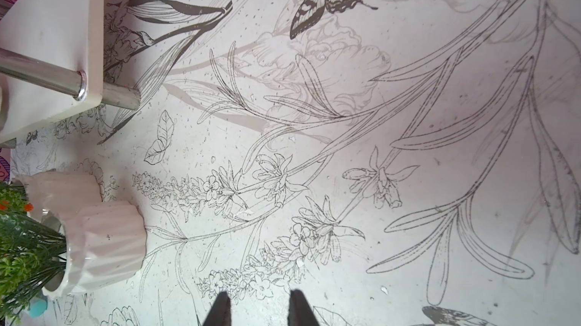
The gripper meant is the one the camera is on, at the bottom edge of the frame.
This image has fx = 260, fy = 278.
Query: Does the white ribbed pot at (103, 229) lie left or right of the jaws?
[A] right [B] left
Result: B
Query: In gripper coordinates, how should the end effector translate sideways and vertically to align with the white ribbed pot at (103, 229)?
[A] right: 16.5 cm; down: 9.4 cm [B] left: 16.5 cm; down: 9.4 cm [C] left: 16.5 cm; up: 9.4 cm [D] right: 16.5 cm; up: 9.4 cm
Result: B
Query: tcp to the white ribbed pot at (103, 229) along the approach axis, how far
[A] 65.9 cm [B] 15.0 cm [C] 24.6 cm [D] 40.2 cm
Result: B
